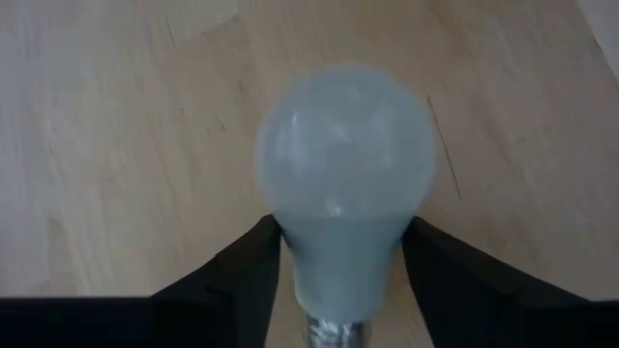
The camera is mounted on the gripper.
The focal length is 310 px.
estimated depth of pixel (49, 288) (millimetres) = 164
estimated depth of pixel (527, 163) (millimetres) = 122
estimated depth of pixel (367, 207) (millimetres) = 97
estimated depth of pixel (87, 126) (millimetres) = 165
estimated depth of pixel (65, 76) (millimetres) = 169
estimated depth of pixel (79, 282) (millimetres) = 160
